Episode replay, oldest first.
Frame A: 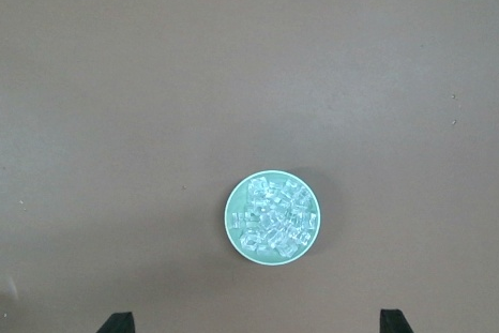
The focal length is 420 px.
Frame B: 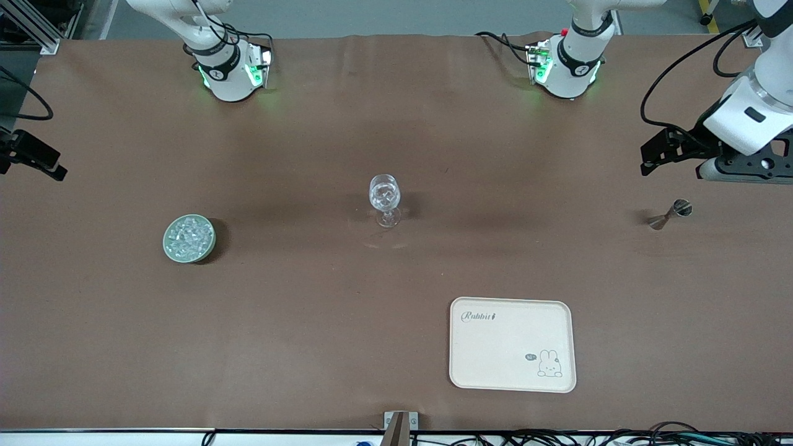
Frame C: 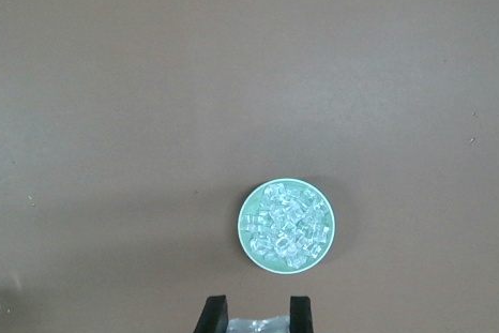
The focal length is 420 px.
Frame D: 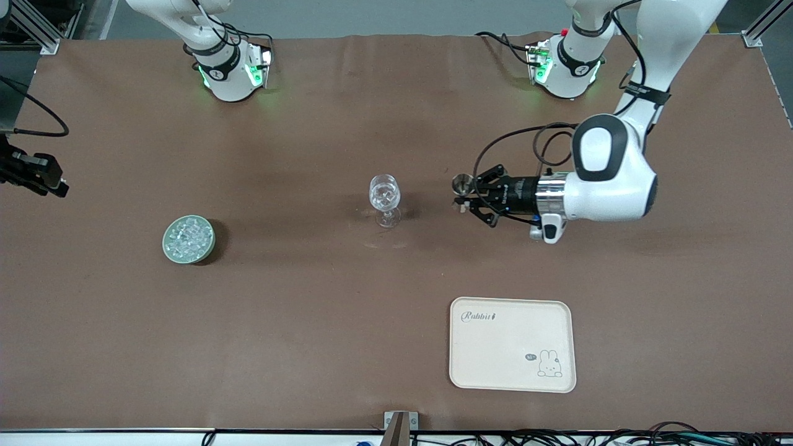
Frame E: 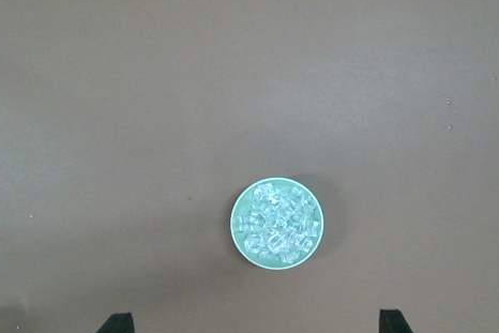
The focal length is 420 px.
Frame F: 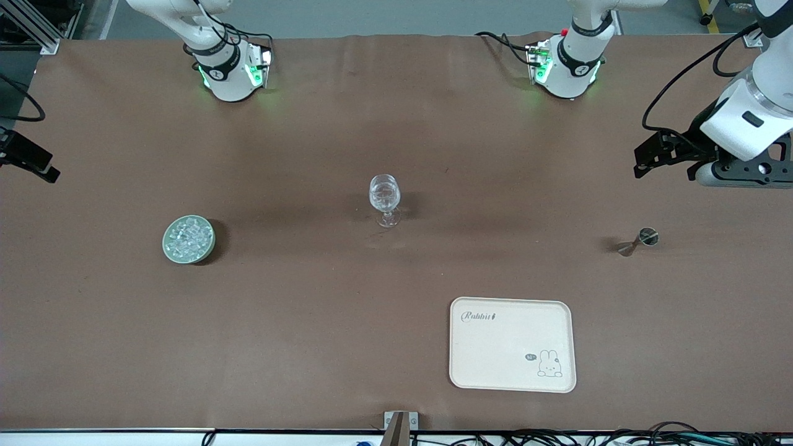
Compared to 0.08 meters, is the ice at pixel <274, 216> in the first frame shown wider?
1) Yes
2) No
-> 1)
